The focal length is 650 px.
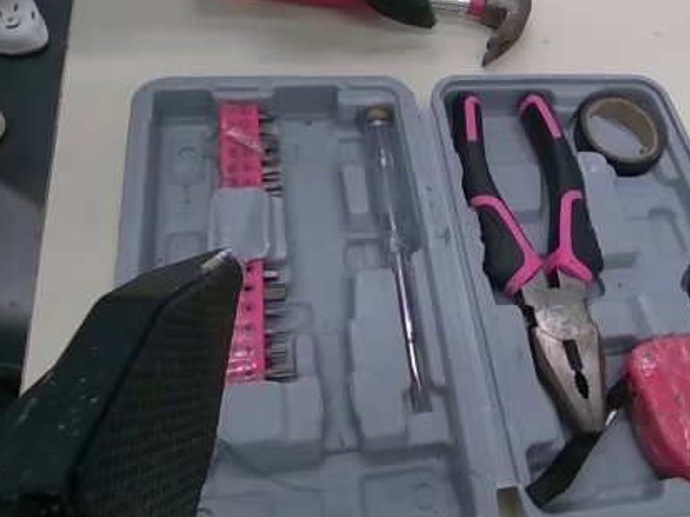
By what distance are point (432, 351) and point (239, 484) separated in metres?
0.08

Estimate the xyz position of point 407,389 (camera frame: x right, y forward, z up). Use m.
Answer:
(0.021, 0.222, -0.044)

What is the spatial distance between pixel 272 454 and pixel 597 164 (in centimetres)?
18.1

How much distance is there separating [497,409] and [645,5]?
0.28 metres

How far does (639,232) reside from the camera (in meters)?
0.27

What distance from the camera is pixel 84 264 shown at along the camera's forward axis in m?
0.26

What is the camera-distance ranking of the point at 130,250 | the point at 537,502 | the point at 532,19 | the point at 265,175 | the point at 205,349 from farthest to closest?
the point at 532,19
the point at 265,175
the point at 130,250
the point at 537,502
the point at 205,349

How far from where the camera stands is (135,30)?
0.32m

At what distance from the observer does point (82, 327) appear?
0.07 m

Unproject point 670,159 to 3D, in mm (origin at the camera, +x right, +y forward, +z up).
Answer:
(150, 283, 46)

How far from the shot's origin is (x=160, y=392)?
0.238 ft

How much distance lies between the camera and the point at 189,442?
0.08 m

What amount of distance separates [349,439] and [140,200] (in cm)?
11.5

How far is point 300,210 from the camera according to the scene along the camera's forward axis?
270mm

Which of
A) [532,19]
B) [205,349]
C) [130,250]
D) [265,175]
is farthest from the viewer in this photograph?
[532,19]

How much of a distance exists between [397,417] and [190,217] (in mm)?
115

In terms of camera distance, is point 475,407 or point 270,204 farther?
point 270,204

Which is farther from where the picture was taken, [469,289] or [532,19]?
[532,19]

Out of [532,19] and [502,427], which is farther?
[532,19]

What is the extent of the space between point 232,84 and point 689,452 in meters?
0.23

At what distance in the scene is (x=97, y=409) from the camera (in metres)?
0.06

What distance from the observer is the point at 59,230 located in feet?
0.88

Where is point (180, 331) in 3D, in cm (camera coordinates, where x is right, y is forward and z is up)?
(-1.9, 7.9, -0.8)
